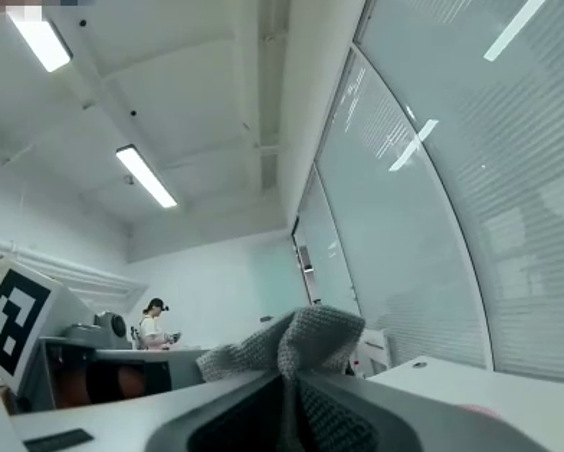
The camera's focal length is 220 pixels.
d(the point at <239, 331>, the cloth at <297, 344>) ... 353.0 centimeters
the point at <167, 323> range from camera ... 315.0 centimeters
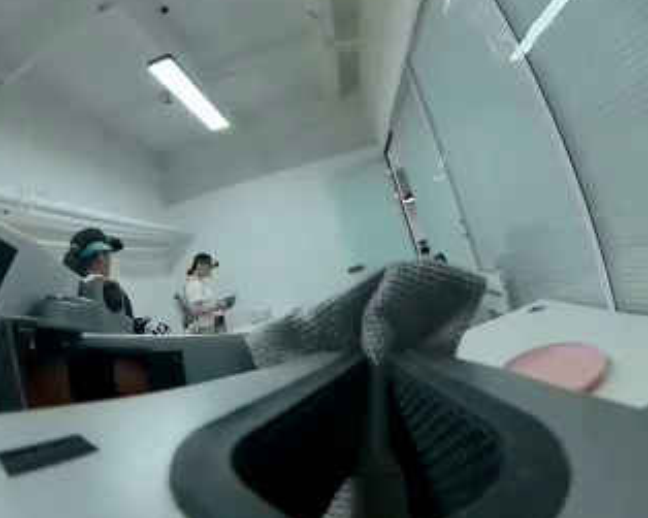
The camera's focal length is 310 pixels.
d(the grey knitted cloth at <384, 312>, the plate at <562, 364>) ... 76.7 centimeters
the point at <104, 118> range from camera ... 303.5 centimeters
